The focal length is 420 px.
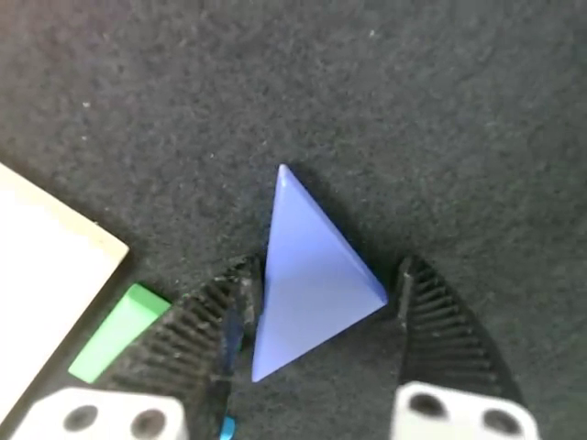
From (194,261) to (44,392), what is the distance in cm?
7.4

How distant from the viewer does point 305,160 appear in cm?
10.3

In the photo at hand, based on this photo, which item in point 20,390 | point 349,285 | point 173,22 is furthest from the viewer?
point 20,390

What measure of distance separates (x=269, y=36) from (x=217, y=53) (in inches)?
0.47

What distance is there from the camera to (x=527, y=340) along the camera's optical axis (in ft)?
0.421

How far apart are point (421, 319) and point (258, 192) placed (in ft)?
0.164

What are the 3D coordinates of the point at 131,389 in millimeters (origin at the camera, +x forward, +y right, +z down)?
(79, -30, 33)

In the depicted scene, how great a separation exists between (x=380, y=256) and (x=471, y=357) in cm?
3.6

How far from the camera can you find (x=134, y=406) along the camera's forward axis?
74mm

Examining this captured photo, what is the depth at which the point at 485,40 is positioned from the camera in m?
0.092

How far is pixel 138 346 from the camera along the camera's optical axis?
0.292ft

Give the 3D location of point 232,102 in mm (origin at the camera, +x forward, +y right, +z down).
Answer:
(97, -13, -26)

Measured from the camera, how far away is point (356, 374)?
0.134m

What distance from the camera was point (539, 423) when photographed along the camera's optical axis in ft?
0.473

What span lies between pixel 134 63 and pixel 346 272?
0.071m

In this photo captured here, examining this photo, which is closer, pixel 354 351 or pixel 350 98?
pixel 350 98

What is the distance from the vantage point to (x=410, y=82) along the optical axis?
0.314ft

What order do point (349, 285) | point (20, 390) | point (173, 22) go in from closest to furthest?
1. point (173, 22)
2. point (349, 285)
3. point (20, 390)

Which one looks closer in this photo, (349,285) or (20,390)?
(349,285)

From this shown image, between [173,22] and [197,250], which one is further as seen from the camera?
[197,250]

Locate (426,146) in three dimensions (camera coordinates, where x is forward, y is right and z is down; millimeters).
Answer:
(102, 34, -16)

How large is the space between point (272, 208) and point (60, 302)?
0.214 ft

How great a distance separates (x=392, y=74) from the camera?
0.095m
